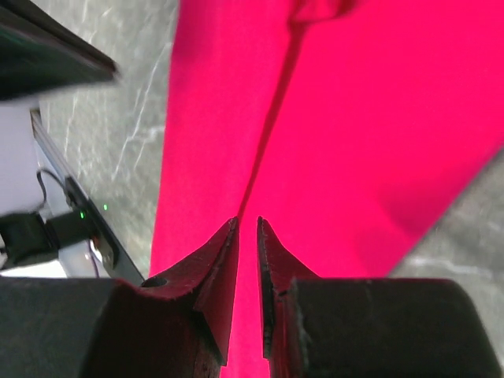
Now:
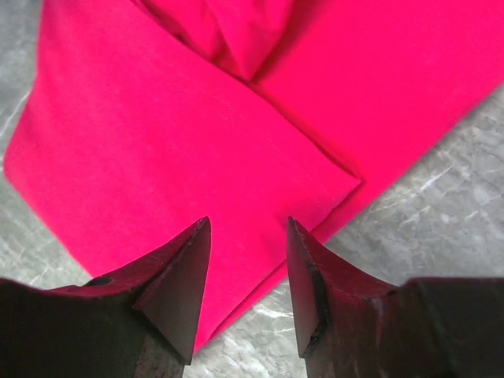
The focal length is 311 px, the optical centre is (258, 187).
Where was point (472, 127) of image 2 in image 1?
out of view
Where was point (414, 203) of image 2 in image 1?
out of view
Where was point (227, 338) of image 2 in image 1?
hidden
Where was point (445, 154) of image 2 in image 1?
out of view
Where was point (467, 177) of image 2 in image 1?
out of view
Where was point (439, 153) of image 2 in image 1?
out of view
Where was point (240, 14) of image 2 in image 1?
out of view
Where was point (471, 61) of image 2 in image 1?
out of view
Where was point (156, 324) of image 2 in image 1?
on the gripper
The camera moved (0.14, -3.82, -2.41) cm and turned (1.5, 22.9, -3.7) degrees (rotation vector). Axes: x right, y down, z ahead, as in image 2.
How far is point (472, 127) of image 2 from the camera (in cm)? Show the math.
In image 1: out of view, so can't triangulate
Depth ≈ 14.0 cm
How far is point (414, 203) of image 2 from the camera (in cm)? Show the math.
In image 1: out of view, so can't triangulate
Depth ≈ 15.8 cm
